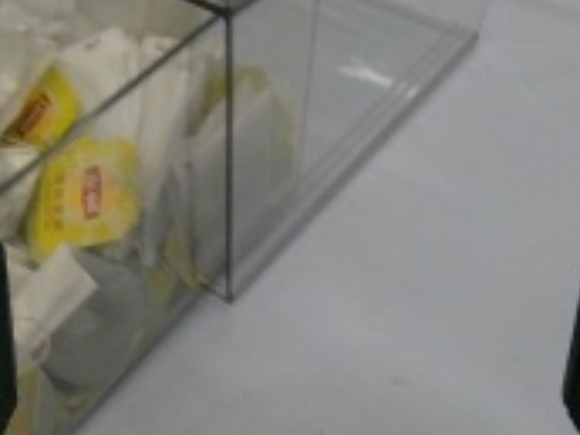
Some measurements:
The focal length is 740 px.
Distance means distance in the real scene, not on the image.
Q1. Please determine how far apart point <92, 399> and point <79, 183> are.
A1. ~0.064 m

Q2. Point <274, 274> — depth?
A2. ~0.251 m

Q3. Which is further off, point <318, 102> or point <79, 183>?
A3. Point <318, 102>

Q4. Depth of point <126, 305> from the viewer?
A4. ~0.203 m

Q5. Can you see whether point <295, 210> or point <92, 399> is farther from the camera?
A5. Point <295, 210>

